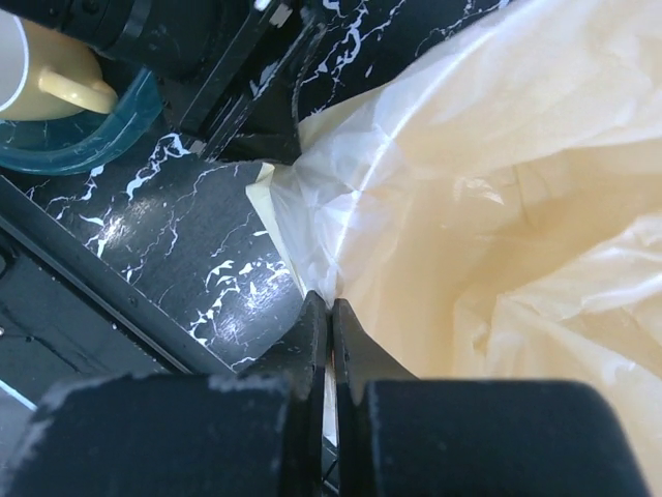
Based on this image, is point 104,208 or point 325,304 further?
point 104,208

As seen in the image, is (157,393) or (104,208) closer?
(157,393)

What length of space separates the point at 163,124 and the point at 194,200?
0.228 feet

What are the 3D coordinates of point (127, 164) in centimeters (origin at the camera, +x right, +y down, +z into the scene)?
(-18.4, -7.9, 35.7)

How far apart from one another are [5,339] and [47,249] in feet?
0.326

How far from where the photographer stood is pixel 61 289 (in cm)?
37.8

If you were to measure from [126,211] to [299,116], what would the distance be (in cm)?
17.9

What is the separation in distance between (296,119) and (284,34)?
2.45 inches

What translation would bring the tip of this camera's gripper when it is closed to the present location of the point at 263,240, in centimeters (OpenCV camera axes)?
(-6.5, -3.1, 22.6)

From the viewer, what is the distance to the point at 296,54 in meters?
0.197

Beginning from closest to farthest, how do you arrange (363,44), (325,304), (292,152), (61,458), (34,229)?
(61,458), (325,304), (292,152), (363,44), (34,229)

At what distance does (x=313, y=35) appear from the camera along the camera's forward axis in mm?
190

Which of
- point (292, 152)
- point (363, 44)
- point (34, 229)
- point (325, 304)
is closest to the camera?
point (325, 304)

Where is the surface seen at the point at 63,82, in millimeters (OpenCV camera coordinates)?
(-171, -107, 252)

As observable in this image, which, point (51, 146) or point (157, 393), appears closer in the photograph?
point (157, 393)

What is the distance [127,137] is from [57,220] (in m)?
0.149

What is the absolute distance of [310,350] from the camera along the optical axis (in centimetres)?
9.3

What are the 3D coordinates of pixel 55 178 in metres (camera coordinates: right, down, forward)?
(-0.250, -0.066, 0.358)

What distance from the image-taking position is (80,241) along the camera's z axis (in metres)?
0.371

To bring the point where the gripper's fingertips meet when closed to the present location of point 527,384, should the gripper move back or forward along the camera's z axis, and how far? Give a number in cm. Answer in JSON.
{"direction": "back", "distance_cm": 11.5}

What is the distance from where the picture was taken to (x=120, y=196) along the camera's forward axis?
363mm

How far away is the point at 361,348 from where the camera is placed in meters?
0.094

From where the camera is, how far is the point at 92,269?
1.245ft

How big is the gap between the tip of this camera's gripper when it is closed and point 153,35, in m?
0.139

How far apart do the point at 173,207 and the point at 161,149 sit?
0.052m

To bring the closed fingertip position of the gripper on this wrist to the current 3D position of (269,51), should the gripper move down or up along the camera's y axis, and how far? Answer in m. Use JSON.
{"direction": "up", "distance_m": 0.118}

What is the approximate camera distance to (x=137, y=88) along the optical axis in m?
0.266
